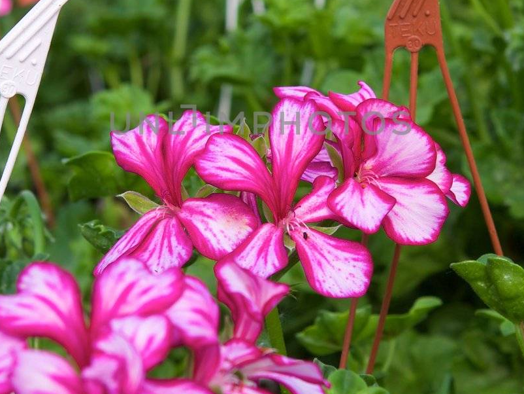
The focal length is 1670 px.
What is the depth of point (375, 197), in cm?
59.4
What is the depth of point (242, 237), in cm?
59.5
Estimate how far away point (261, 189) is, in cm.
59.6
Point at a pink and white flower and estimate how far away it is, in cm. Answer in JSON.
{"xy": [112, 313], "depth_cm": 54.2}
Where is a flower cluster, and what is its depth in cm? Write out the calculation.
Position in the image: (266, 186)
Edges: (149, 201), (466, 180)
Apparent size = sqrt((466 - 149)**2 + (201 - 180)**2) = 318 px
Physical size ~ 11.5 cm
Distance from the camera = focal length * physical size / apparent size = 1670 * 11.5 / 318 = 60.4 cm
